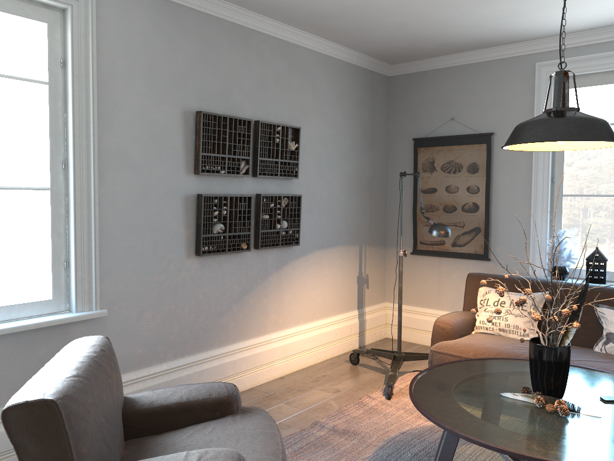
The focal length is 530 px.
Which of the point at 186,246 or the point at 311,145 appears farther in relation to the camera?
the point at 311,145

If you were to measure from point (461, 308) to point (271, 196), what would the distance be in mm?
2183

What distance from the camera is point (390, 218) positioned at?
542 cm

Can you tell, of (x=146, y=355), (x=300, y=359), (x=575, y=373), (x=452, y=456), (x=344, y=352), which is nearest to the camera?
(x=452, y=456)

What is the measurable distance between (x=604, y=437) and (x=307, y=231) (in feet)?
9.06

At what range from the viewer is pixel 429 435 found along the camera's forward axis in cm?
314

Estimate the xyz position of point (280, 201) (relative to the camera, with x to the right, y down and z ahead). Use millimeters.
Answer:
(-201, -198, 4107)

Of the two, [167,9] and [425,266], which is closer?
[167,9]

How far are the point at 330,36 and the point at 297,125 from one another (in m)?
0.78

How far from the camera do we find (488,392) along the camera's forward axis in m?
2.57

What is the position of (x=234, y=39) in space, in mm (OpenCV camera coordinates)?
(-511, -1327, 3763)

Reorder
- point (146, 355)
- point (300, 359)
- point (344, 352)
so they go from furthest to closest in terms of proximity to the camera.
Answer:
point (344, 352)
point (300, 359)
point (146, 355)

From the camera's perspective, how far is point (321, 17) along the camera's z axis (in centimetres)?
390

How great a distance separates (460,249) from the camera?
16.1 feet

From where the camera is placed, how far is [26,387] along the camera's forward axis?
177cm

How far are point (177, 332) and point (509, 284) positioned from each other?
2482 mm

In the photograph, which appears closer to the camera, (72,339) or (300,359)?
(72,339)

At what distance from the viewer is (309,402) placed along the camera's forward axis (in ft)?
12.1

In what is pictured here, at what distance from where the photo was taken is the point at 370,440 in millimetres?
3054

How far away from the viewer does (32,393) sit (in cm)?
170

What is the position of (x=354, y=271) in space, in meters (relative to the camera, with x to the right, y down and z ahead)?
(0.45, 0.42, 5.04)

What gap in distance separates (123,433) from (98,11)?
7.34 feet

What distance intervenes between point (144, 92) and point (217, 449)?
221 centimetres
